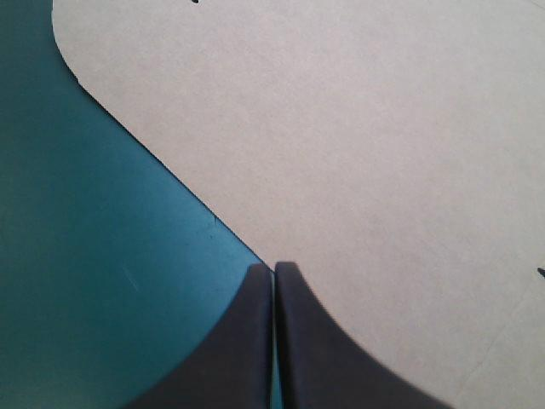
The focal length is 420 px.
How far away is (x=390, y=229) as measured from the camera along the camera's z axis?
9.12 inches

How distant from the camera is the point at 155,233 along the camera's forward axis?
226mm

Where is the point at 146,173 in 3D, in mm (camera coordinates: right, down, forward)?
(-70, -6, 239)

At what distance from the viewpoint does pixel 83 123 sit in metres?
0.249

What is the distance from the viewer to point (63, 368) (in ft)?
0.659

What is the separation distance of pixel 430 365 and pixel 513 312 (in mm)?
53

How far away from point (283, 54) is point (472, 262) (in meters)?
0.167

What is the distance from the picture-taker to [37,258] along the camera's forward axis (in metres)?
0.219

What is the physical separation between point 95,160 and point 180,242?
7.0cm

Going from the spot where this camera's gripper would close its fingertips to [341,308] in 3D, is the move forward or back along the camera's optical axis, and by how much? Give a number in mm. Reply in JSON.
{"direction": "forward", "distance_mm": 95}

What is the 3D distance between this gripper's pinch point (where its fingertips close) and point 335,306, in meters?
0.105

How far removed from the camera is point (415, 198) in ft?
0.785

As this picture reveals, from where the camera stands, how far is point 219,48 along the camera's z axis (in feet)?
0.895

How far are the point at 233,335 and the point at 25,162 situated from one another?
0.209m

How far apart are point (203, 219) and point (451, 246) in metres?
0.136

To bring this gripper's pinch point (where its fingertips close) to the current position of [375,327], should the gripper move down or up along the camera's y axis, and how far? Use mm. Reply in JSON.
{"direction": "down", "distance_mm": 41}

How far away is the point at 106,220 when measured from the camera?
22.8 cm

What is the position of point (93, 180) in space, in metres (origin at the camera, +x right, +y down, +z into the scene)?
(-0.098, -0.002, 0.236)

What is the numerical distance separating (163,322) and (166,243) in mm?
40

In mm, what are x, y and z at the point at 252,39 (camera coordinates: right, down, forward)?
(-11, -94, 277)

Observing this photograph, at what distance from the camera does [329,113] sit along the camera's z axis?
25.8 centimetres

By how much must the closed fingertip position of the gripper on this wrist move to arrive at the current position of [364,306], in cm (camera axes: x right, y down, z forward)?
(4.7, 3.1, 9.6)
